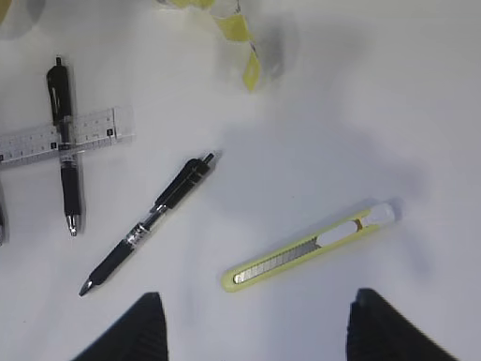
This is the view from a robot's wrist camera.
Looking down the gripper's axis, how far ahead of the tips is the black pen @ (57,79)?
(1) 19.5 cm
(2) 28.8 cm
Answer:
(2)
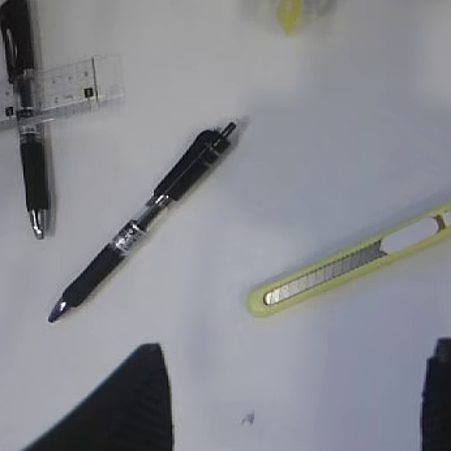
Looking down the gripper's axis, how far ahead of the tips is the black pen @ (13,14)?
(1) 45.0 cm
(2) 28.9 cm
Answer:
(2)
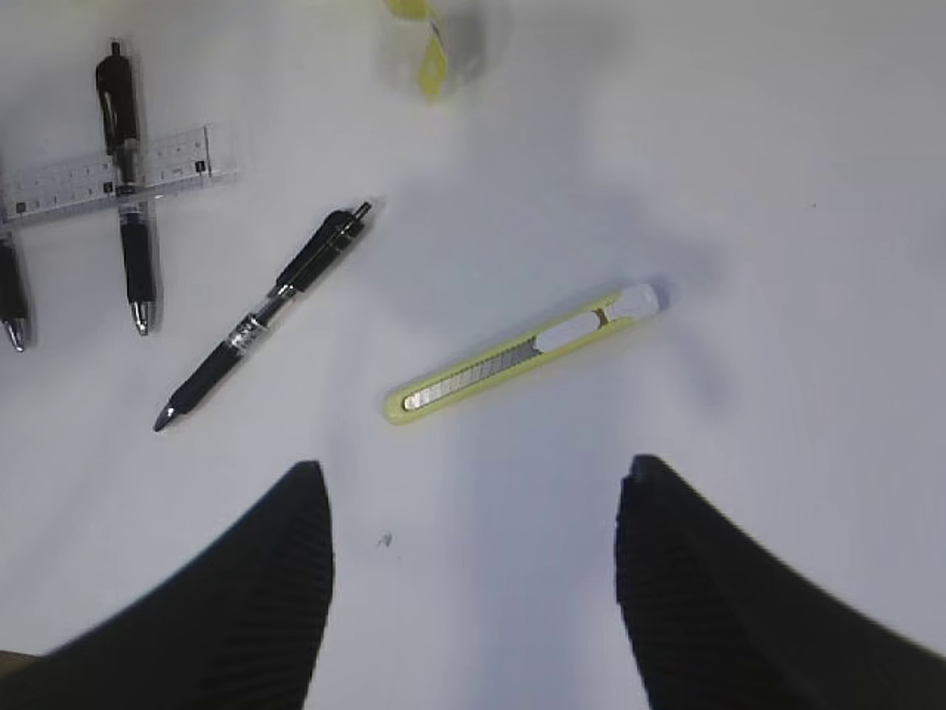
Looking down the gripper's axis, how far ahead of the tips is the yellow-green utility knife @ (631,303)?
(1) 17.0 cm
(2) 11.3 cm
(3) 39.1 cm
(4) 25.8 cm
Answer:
(1)
